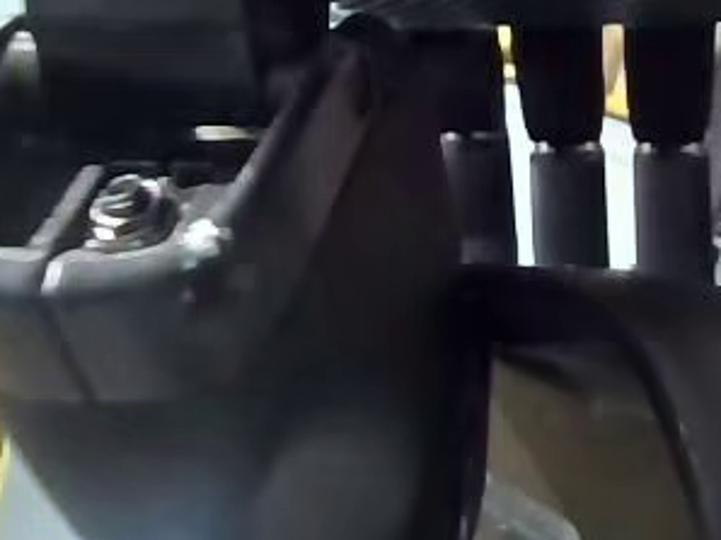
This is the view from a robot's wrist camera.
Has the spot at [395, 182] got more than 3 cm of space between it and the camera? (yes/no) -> Yes.
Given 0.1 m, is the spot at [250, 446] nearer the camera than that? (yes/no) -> Yes.
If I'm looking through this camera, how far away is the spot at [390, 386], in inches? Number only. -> 2.8
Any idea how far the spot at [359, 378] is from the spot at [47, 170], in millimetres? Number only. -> 32
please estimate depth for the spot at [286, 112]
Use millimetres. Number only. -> 59
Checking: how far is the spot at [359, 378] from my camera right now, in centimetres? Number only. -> 6.9
